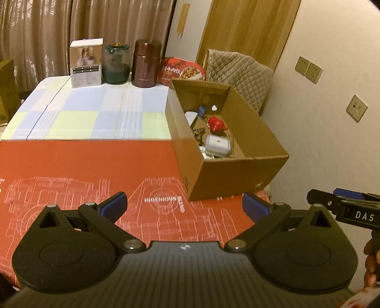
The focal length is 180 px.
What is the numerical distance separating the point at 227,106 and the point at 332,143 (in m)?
0.540

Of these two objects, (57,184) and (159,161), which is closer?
(57,184)

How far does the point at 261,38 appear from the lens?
2.442ft

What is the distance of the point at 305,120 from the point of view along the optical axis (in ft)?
2.467

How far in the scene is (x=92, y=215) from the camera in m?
0.077

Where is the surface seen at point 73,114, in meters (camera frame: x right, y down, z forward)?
(-0.364, -0.117, 0.488)

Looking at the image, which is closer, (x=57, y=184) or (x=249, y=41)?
(x=57, y=184)

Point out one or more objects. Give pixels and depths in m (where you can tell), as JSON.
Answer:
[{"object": "white square case", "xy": [217, 144], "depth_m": 0.443}, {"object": "green glass jar", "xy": [116, 63]}, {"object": "maroon flask", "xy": [146, 63], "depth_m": 0.623}, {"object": "white carton", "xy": [87, 63], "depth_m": 0.550}, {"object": "red food tub", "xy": [182, 70], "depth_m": 0.697}, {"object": "red mat", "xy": [83, 165], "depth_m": 0.374}]

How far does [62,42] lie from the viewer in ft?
3.485

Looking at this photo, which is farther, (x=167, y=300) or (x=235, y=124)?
(x=235, y=124)

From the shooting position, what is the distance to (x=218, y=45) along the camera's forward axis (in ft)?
2.427

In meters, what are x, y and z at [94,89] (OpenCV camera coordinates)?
(-0.364, -0.248, 0.619)

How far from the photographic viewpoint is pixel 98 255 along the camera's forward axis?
0.162 feet

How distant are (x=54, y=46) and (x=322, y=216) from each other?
186.5cm

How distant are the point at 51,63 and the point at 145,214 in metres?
1.718

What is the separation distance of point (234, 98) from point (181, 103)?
0.177 meters

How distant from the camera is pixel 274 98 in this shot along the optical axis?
95.1 cm

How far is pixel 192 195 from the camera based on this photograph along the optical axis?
13.99 inches
